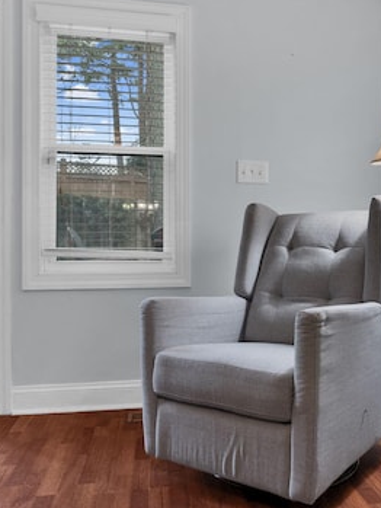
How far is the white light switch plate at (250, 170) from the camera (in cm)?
280.7
